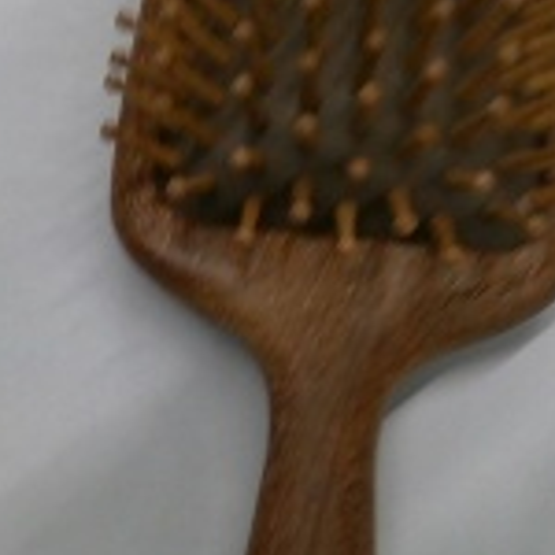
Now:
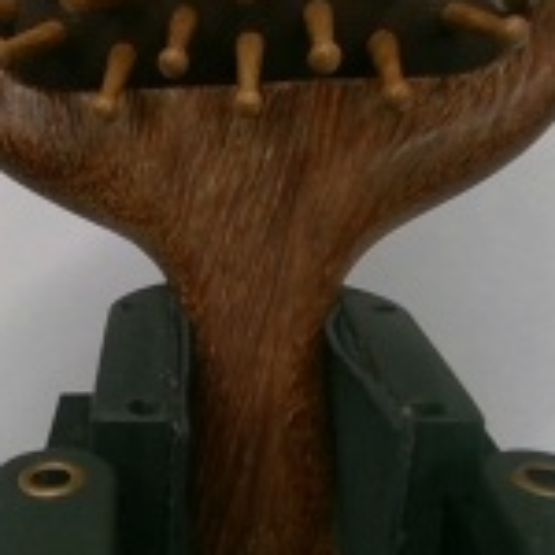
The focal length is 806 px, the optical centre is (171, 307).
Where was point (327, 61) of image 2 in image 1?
moved
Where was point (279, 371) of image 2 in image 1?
moved
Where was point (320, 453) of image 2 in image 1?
on the gripper
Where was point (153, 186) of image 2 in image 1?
moved
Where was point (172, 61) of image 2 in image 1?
moved
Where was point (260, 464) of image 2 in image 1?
moved
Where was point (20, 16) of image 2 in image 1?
on the gripper
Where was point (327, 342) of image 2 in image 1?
on the gripper
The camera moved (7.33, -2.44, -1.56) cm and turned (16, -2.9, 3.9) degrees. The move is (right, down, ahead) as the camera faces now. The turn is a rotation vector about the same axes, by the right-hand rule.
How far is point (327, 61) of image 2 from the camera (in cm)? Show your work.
Same point in image 1: it moved, so can't triangulate
Estimated depth ≈ 8.0 cm
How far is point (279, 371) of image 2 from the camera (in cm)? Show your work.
Same point in image 1: it moved, so can't triangulate
Estimated depth ≈ 8.6 cm
